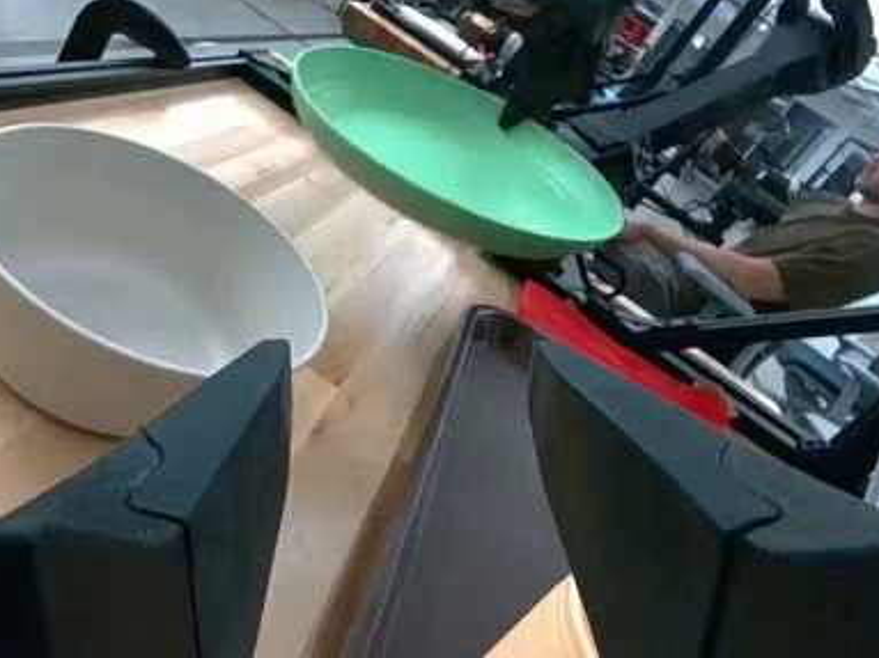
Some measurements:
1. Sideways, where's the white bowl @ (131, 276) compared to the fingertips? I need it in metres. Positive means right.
-0.128
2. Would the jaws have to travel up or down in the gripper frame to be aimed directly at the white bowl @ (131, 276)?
down
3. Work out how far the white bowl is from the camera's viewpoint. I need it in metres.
0.394
